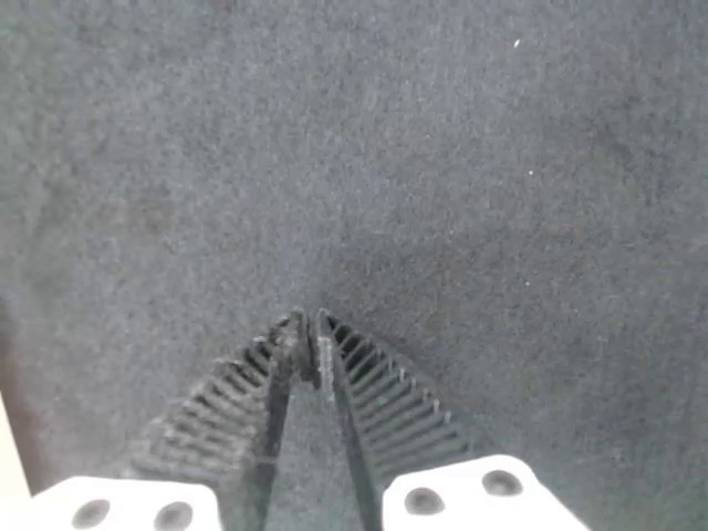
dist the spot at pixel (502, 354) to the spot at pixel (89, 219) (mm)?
That's roughly 111 mm.
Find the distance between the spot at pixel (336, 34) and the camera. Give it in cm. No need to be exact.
Looks like 12 cm.
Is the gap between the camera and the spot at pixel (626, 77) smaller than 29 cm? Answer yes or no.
Yes.
